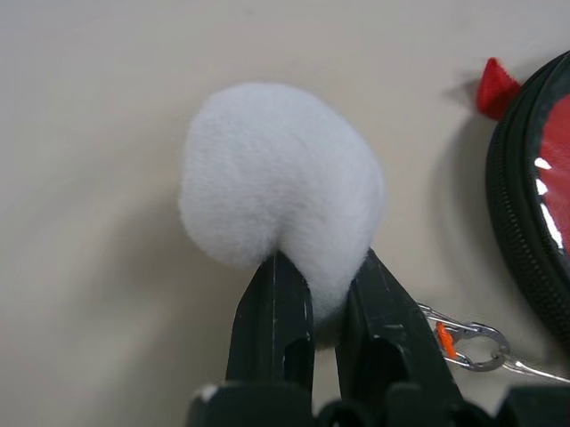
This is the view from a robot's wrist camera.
Question: Let me know the depth of the white pom-pom at (280, 182). Tell me briefly.
Answer: About 7.1 cm from the camera.

Question: Let me know the depth of pixel (402, 310). Tell me briefly.
Answer: About 6.5 cm from the camera.

Question: Let me know the depth of pixel (508, 131). Tell me briefly.
Answer: About 13.6 cm from the camera.

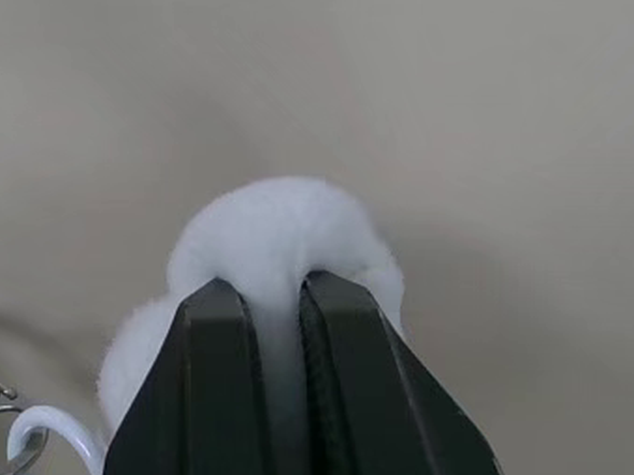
Question: Let me know the depth of pixel (262, 324). Tell me briefly.
Answer: About 8.4 cm from the camera.

Question: Let me know the depth of the white pom-pom charm at (272, 244). Tell me briefly.
Answer: About 8.9 cm from the camera.

Question: Let me know the depth of pixel (287, 395). Tell me briefly.
Answer: About 8.3 cm from the camera.

